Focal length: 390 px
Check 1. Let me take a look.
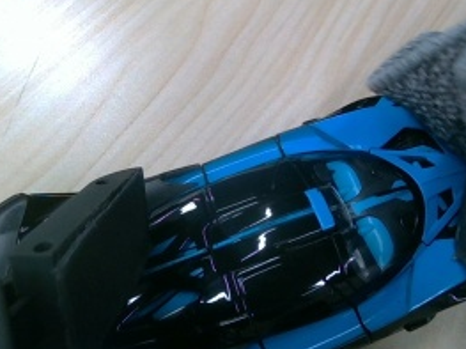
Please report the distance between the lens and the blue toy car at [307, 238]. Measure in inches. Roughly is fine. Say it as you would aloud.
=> Three inches
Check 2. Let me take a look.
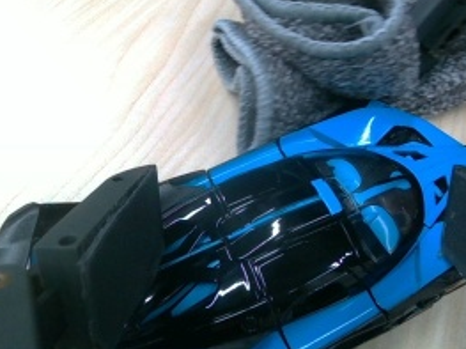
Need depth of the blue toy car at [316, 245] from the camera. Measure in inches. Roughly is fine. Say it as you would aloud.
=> Three inches
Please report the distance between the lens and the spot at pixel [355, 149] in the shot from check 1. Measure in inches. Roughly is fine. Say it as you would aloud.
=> Four inches
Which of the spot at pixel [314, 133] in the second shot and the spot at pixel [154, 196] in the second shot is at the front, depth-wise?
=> The spot at pixel [154, 196] in the second shot
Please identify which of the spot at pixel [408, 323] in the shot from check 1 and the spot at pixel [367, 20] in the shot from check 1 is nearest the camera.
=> The spot at pixel [408, 323] in the shot from check 1
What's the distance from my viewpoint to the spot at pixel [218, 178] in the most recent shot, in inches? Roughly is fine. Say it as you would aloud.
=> Four inches
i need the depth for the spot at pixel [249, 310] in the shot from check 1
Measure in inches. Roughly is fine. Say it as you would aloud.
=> Three inches
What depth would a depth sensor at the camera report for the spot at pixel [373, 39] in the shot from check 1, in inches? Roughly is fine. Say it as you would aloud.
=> Seven inches
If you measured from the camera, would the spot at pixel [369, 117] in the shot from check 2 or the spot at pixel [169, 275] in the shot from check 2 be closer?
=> The spot at pixel [169, 275] in the shot from check 2
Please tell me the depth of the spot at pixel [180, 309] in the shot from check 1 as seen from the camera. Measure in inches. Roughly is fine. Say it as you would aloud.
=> Three inches
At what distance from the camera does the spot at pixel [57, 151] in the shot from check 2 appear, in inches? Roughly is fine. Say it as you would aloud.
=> Six inches
